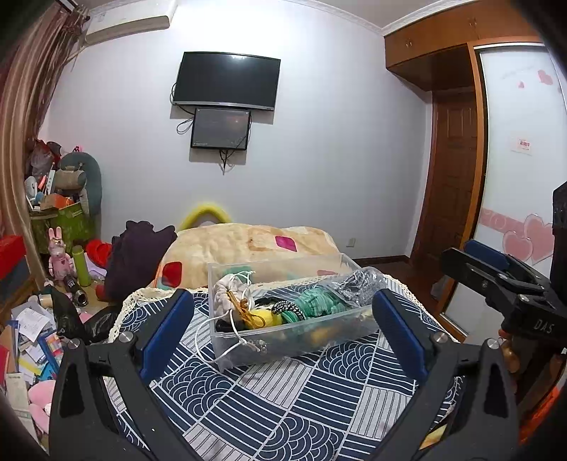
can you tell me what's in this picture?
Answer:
it's a bedroom with a clear plastic bin of assorted items on a blue and white patterned bed cover, two screens on the wall, clutter on the left, and black and blue gripper jaws in front.
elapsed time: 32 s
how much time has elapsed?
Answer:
32 seconds have elapsed.
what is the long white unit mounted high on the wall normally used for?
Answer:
it's an air conditioner, normally used to cool the room.
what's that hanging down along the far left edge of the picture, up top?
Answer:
it's a brownish curtain.
Depth reading at the wooden door at x=452, y=170? Use meters. Reply in plain English.
Answer:
It's 1.60 m away.
